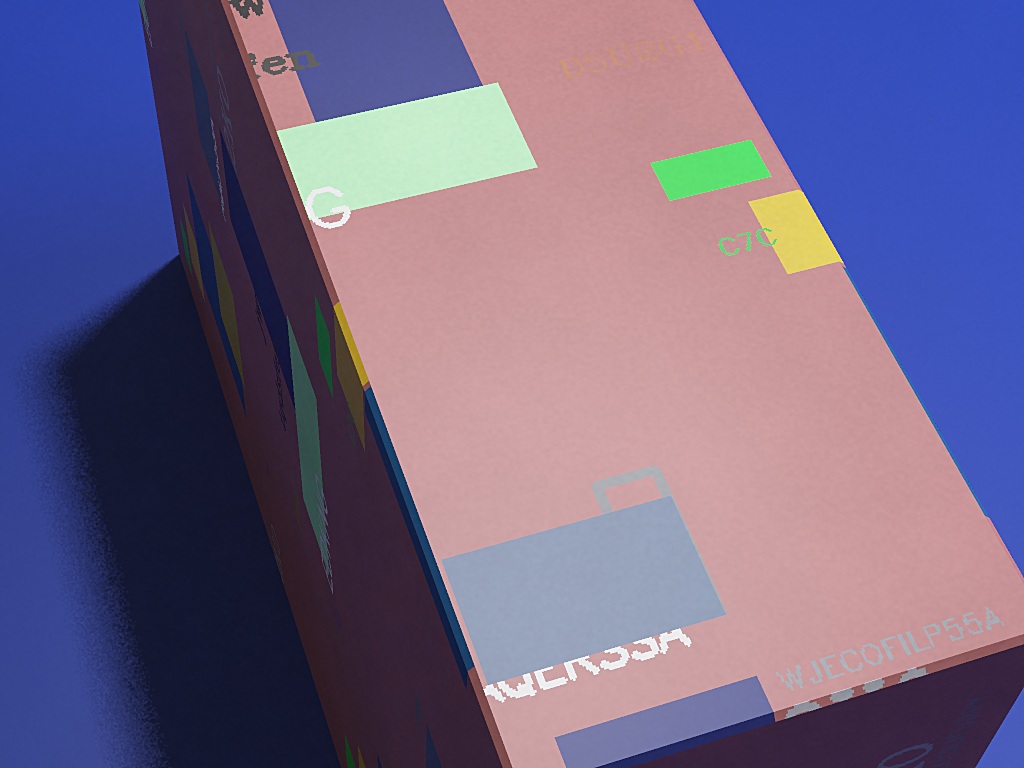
1. Distance of the spot at pixel [994, 673] from the lens? Report lengths in inches.
~8.1 inches.
2. Is the spot at pixel [654, 735] farther from the camera than the spot at pixel [170, 145], or is it the other way around?
The spot at pixel [170, 145].
3. Which of the spot at pixel [765, 231] and the spot at pixel [157, 194] is at the front, depth-wise?
The spot at pixel [765, 231].
4. Which is closest to the camera between the spot at pixel [331, 161] and the spot at pixel [993, 642]?
The spot at pixel [993, 642].
